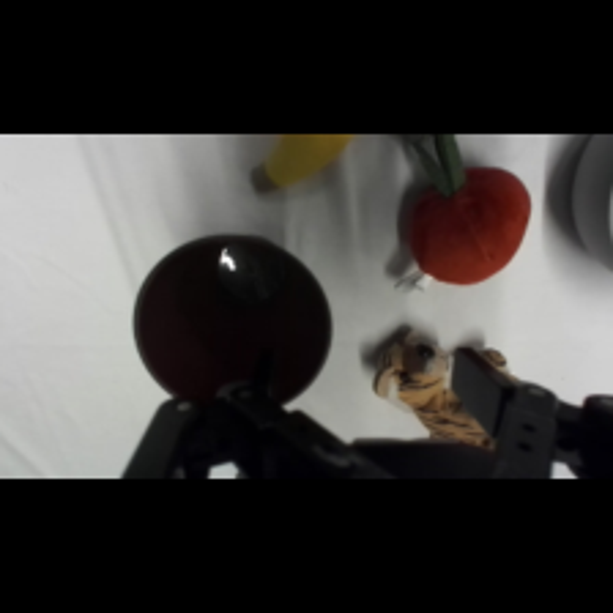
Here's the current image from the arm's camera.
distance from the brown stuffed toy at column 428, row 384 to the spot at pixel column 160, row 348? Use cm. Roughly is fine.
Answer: 20cm
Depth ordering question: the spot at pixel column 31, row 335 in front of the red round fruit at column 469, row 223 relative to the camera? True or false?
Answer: false
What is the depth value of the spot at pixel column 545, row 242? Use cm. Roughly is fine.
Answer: 28cm
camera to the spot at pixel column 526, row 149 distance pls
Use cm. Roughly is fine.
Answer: 26cm
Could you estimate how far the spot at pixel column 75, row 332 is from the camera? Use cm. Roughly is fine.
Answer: 28cm
